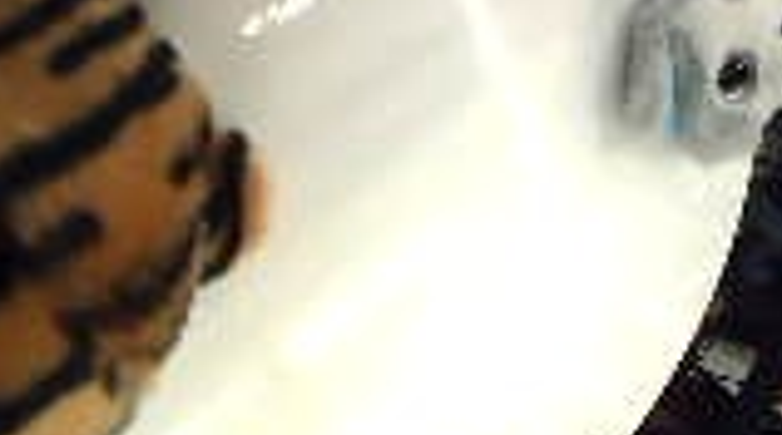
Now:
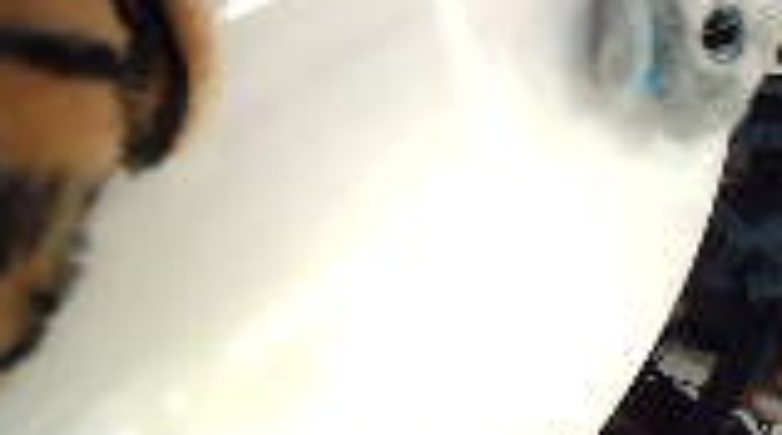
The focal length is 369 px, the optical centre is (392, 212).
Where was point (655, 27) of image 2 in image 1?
[677, 73]
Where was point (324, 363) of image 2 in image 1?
[400, 376]
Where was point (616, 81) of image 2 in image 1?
[644, 124]
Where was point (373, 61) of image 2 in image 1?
[438, 132]
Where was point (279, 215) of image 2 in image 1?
[367, 262]
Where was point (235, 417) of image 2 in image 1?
[326, 425]
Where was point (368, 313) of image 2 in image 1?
[436, 334]
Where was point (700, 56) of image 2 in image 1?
[717, 99]
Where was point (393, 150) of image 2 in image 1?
[456, 203]
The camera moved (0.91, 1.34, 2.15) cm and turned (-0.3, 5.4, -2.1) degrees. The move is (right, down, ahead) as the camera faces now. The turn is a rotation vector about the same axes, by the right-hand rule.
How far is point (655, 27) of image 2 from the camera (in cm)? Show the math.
Same point in image 1: (677, 73)
Lens distortion: too large to triangulate
Depth ≈ 9.5 cm
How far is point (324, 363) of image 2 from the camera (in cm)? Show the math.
Same point in image 1: (400, 376)
Lens distortion: too large to triangulate
Depth ≈ 10.6 cm
